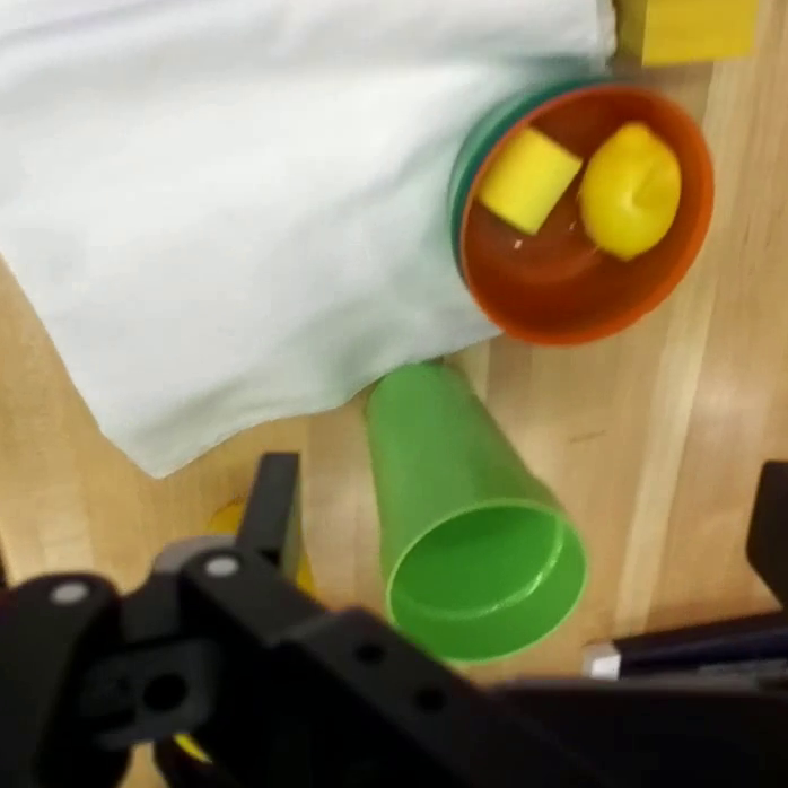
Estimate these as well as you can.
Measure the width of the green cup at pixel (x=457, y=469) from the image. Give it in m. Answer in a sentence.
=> The true width of the green cup at pixel (x=457, y=469) is 0.081 metres.
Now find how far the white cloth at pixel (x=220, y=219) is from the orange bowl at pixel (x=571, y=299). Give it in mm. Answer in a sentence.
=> In the real scene, the orange bowl at pixel (x=571, y=299) and the white cloth at pixel (x=220, y=219) are separated by 184 millimetres, point to point.
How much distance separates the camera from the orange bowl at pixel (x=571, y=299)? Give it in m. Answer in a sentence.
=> The orange bowl at pixel (x=571, y=299) lies at roughly 0.433 metres from the camera.
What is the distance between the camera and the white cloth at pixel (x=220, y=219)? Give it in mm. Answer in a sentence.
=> In camera coordinates, the white cloth at pixel (x=220, y=219) has a depth of 406 millimetres.
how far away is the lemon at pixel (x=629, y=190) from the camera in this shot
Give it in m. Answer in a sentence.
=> The lemon at pixel (x=629, y=190) is at a depth of 0.379 metres.
